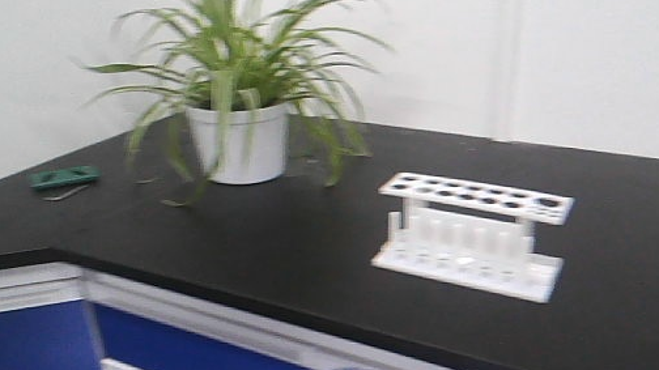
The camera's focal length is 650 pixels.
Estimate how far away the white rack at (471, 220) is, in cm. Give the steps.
Real size ≈ 13.1 cm
Edge pixels: (461, 284), (478, 183)
Size in the image = √((478 − 461)² + (284 − 183)²) = 102 px
Distance = focal length × real size ÷ size in the image = 650 × 13.1 ÷ 102 = 83.5 cm
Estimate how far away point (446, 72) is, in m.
1.293
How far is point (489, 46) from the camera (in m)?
1.235
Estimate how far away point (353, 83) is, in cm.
139.2
